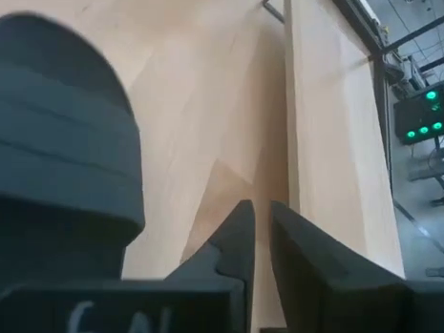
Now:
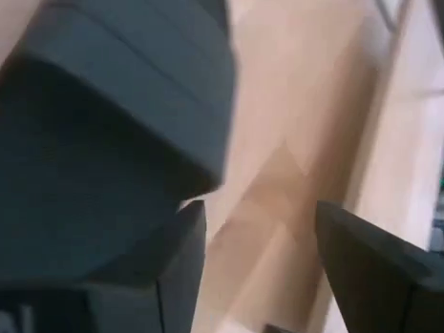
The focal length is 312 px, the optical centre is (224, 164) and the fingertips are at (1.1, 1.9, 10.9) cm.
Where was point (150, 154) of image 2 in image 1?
[71, 221]
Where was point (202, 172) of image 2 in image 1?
[128, 223]
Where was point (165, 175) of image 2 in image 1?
[94, 233]
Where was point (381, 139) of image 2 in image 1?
[306, 129]
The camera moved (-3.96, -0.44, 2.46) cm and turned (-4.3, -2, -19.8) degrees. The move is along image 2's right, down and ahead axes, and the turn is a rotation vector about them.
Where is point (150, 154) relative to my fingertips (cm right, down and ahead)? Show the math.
In image 1: (71, 221)
Lens distortion: small
Corrected for the turn = (71, 221) rotated by (4.3, 2, 19.8) degrees = (79, 145)
Parallax in x = 79 − 150 = -71 px
Pixels from centre = 79 − 224 = -145 px
Depth = (focal length × move right − pixels from centre × move ahead) / parallax = (312 × (-3.96) − (-145) × 2.46) / (-71) = (-1235.52 − (-356.7)) / (-71) = -878.82 / (-71) = 12.4 cm
Right of the camera = (x − centre x) × depth / focal length = (150 − 224) × 12.4 / 312 = -2.9 cm
Down from the camera = (y − centre y) × depth / focal length = (154 − 164) × 12.4 / 312 = -0.4 cm
From the fingertips = (right, down, depth) − fingertips = (-2.9, -0.4, 12.4) − (1.1, 1.9, 10.9) = (-4.0, -2.3, 1.5) cm
Is that point where the fingertips would close? no
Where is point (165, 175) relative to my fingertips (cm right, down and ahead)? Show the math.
In image 1: (94, 233)
Lens distortion: small
Corrected for the turn = (94, 233) rotated by (4.3, 2, 19.8) degrees = (96, 164)
Parallax in x = 96 − 165 = -69 px
Pixels from centre = 96 − 224 = -128 px
Depth = (focal length × move right − pixels from centre × move ahead) / parallax = (312 × (-3.96) − (-128) × 2.46) / (-69) = (-1235.52 − (-314.88)) / (-69) = -920.64 / (-69) = 13.3 cm
Right of the camera = (x − centre x) × depth / focal length = (165 − 224) × 13.3 / 312 = -2.5 cm
Down from the camera = (y − centre y) × depth / focal length = (175 − 164) × 13.3 / 312 = 0.5 cm
From the fingertips = (right, down, depth) − fingertips = (-2.5, 0.5, 13.3) − (1.1, 1.9, 10.9) = (-3.6, -1.4, 2.4) cm
Is that point where the fingertips would close? no
